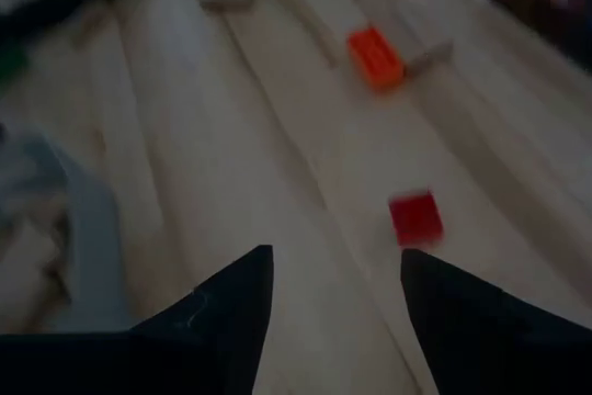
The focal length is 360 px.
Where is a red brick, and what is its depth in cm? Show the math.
Position in the image: (417, 217)
Edges: (394, 225), (439, 216)
Apparent span = √((439 - 394)² + (225 - 216)²) = 46 px
Physical span ≈ 3.1 cm
Distance from the camera = focal length · physical span / apparent span = 360 · 3.1 / 46 = 24.3 cm
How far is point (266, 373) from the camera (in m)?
0.250
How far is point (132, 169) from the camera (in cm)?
36.5
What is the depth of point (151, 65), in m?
0.434
